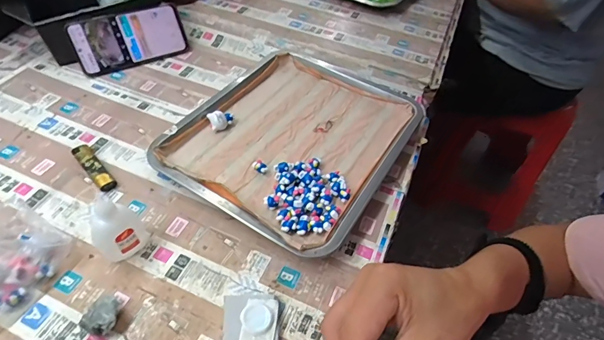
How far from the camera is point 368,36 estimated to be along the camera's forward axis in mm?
636

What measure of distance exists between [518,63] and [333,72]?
19.19 inches

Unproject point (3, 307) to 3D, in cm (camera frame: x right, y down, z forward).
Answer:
(-26.6, 12.3, 33.3)

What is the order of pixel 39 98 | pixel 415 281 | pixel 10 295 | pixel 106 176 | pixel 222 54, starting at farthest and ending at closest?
pixel 222 54 > pixel 39 98 > pixel 106 176 > pixel 10 295 > pixel 415 281

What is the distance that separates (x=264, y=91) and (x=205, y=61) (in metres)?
0.12

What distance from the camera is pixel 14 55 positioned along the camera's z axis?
583 mm

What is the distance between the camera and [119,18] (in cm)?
56.0

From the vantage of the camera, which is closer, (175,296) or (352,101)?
(175,296)

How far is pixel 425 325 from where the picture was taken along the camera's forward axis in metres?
0.24

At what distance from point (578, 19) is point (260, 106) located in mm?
622

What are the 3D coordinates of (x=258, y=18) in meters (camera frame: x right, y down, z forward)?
(-0.078, -0.272, 0.670)

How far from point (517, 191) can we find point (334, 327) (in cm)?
112.2

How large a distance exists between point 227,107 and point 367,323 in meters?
0.38

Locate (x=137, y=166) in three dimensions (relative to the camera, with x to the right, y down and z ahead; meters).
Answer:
(-0.203, -0.005, 0.463)

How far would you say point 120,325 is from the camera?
1.113 feet

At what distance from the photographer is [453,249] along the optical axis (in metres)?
1.11

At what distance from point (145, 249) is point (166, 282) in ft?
0.15

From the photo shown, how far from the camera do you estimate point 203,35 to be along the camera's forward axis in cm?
64.4

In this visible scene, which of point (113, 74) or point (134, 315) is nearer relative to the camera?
point (134, 315)

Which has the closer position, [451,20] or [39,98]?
[39,98]

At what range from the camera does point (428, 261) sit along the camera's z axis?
3.572 ft

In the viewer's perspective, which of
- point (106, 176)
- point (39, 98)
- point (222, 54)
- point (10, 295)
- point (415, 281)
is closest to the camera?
point (415, 281)

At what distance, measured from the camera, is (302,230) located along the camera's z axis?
1.328 feet
